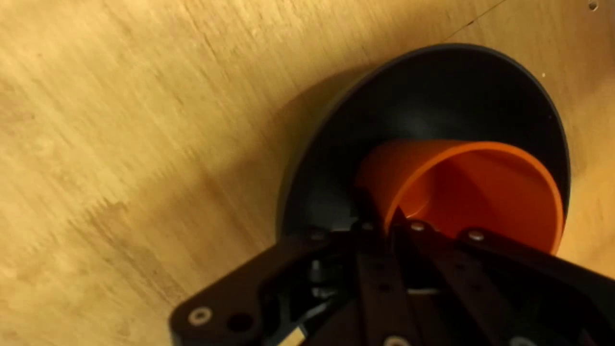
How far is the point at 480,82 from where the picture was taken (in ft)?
0.595

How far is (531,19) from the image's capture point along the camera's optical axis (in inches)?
9.83

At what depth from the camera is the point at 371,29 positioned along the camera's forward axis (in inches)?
8.26

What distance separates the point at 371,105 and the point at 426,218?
0.272 feet

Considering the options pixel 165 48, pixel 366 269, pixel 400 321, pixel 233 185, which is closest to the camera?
pixel 400 321

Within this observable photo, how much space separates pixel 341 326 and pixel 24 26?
0.180 metres

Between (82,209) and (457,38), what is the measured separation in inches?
9.52

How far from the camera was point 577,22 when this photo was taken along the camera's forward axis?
26.5 cm

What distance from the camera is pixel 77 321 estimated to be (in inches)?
7.22

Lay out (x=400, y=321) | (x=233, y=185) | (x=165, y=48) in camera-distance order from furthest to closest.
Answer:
(x=233, y=185), (x=165, y=48), (x=400, y=321)

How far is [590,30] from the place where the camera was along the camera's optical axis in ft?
0.890

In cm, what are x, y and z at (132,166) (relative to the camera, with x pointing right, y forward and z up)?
(-8.9, 17.9, 0.4)

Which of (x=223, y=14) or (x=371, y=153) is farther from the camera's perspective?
(x=371, y=153)

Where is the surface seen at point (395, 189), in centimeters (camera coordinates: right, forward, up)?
(3.6, 14.6, -0.6)

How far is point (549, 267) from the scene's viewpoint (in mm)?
103

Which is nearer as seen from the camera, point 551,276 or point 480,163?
point 551,276

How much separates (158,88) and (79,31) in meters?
0.040

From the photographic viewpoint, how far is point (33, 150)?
6.44 inches

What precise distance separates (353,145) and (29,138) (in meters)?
0.159

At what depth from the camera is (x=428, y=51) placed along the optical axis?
0.550 feet

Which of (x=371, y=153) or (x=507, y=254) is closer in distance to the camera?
(x=507, y=254)

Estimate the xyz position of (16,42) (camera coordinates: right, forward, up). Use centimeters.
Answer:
(-12.8, 15.4, 5.8)

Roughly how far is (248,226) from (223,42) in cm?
10.2
